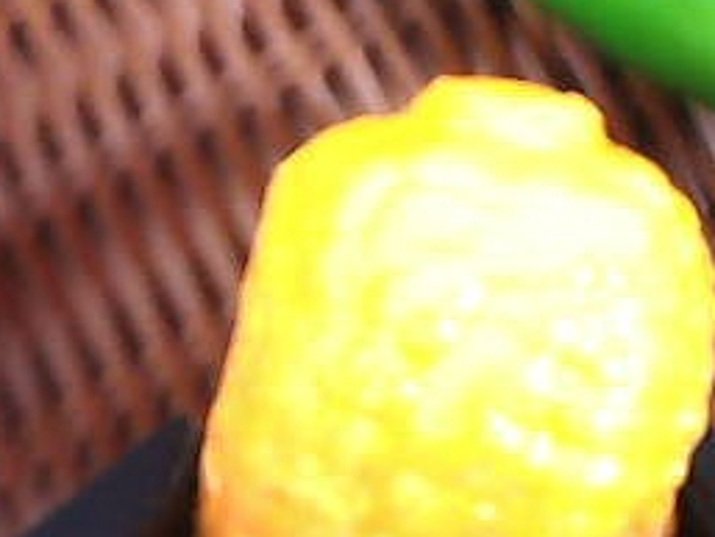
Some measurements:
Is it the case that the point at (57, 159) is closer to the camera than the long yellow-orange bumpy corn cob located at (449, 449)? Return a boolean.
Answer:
false
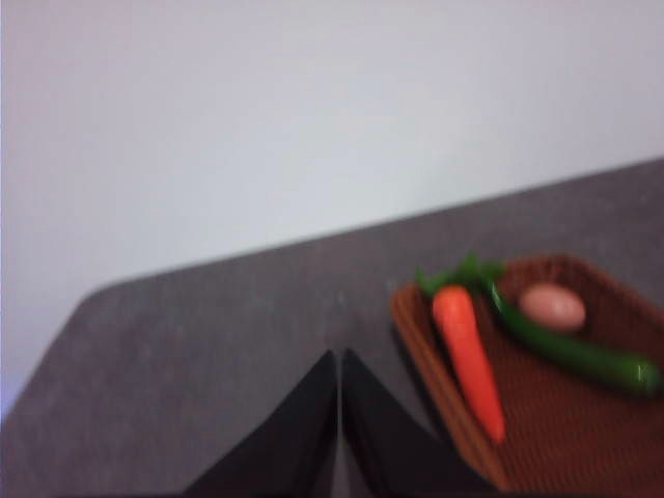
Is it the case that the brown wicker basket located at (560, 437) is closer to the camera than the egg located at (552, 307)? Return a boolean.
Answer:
true
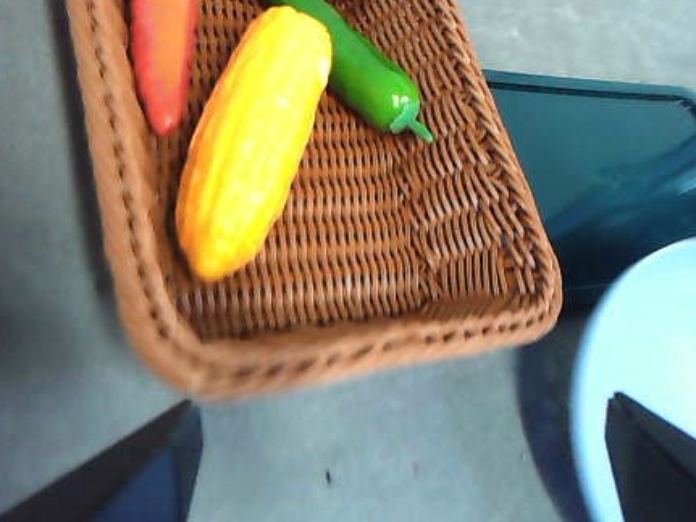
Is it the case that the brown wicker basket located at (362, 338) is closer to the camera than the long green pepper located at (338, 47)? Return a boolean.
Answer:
true
